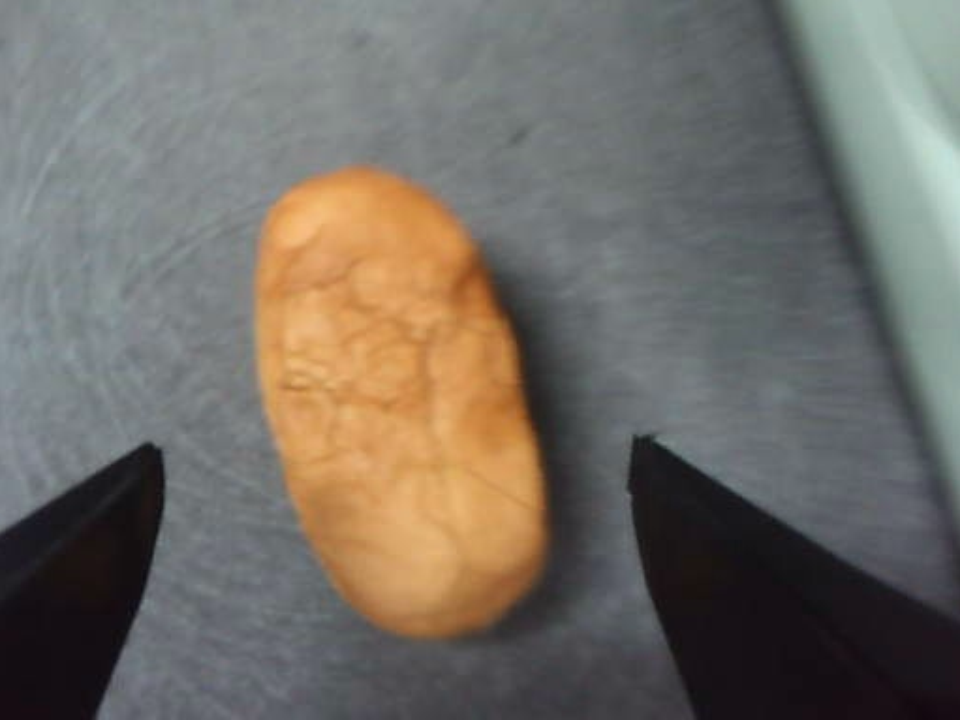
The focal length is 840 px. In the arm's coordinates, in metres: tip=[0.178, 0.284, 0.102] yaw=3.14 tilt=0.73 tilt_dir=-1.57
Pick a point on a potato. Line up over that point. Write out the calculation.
Potato: pixel (401, 403)
Spot straight below the gripper: (400, 490)
Gap right in the picture ≈ 0.000 m
Gap up in the picture ≈ 0.015 m
Picture right, in the arm's axes = (cos(yaw), sin(yaw)) = (cos(3.14), sin(3.14)) = (-1.000, 0.002)
Picture up, in the arm's axes = (-sin(yaw), cos(yaw)) = (-0.002, -1.000)
Move = gap right * picture right + gap up * picture up = 0.000 * (-1.000, 0.002) + 0.015 * (-0.002, -1.000) = (0.000, -0.015) m
Goal = tip + move = (0.178, 0.284) + (0.000, -0.015) = (0.178, 0.269) m
Length of the move = sqrt(0.000^2 + (-0.015)^2) = 0.015 m
Lined up before moving (within 0.02 m)? 0.015 < 0.02, so yes
